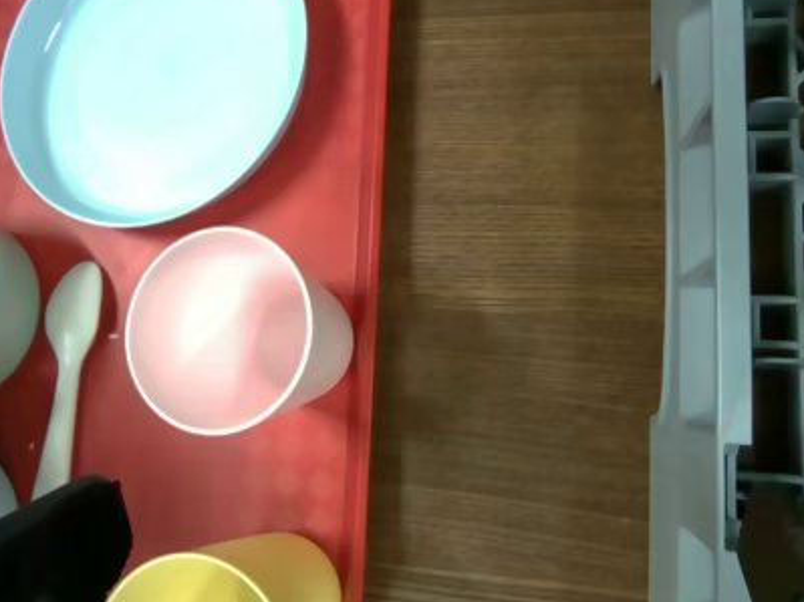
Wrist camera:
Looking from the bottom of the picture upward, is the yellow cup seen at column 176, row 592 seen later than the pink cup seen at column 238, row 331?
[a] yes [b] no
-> b
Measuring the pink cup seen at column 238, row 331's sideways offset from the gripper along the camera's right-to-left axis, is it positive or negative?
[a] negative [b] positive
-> b
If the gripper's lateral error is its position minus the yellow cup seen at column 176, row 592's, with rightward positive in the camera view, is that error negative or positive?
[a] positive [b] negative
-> a
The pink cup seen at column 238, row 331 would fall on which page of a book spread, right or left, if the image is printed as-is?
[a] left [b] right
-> a
